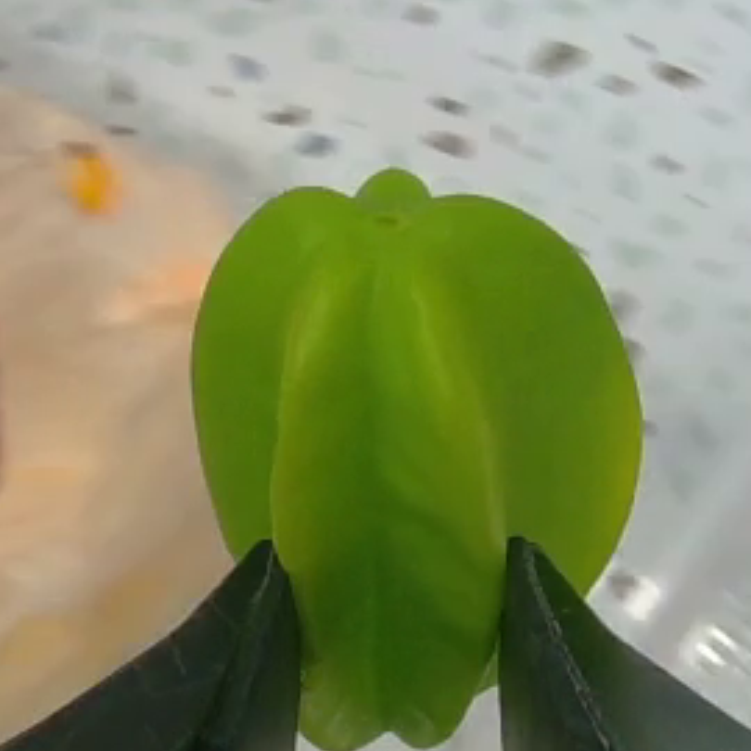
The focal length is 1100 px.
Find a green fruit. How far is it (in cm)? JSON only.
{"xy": [404, 421], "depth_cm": 12.8}
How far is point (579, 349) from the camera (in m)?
0.15
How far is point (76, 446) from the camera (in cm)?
42.8
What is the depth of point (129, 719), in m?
0.09
